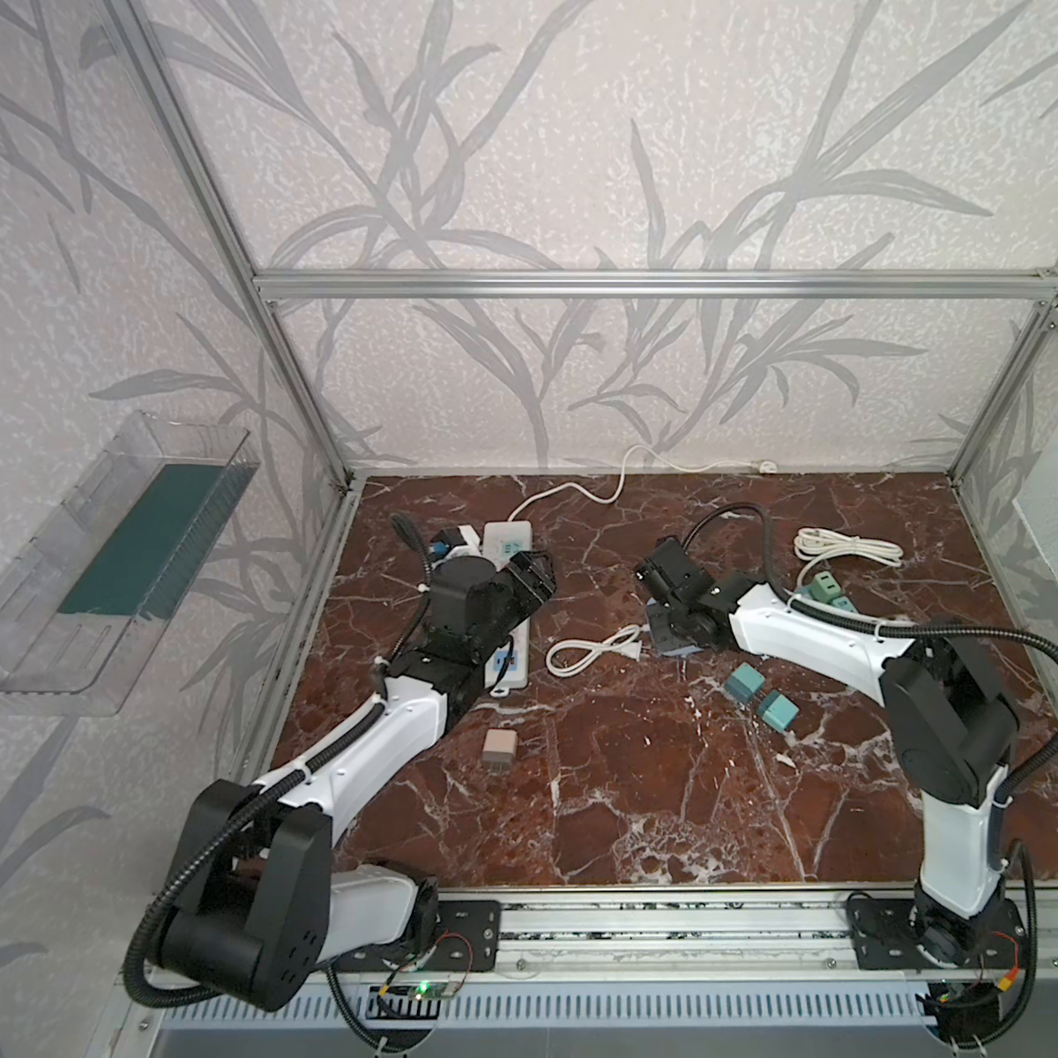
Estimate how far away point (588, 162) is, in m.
0.862
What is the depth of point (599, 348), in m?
1.089
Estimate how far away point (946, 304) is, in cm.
103.2
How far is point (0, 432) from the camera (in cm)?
59.9
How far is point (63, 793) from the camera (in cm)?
66.8
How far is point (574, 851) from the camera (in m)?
0.824
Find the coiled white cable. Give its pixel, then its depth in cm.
(809, 545), 111.2 cm
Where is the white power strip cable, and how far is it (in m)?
(765, 467), 1.258 m
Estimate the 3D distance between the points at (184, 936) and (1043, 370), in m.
1.270
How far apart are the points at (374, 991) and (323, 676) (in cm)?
42.8
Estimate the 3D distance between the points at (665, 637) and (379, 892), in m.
0.427
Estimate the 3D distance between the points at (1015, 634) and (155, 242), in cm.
102.3
